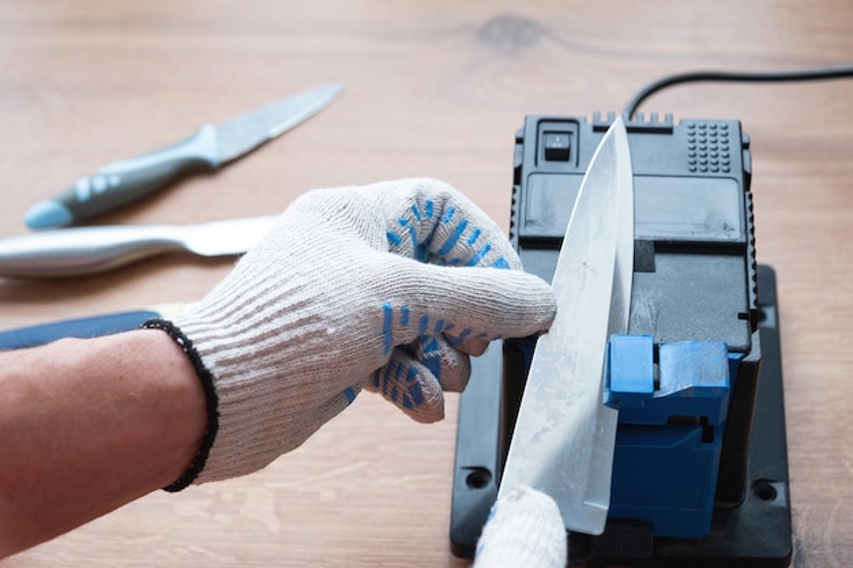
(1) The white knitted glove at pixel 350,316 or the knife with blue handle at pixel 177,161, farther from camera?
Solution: knife with blue handle
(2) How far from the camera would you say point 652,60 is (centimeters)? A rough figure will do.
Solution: 101
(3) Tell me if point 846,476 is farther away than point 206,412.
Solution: yes
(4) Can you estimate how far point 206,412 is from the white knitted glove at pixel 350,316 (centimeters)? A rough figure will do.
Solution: 7
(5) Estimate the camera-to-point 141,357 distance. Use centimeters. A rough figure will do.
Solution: 71
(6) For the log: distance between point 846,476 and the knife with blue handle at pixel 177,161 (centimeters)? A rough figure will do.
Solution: 41
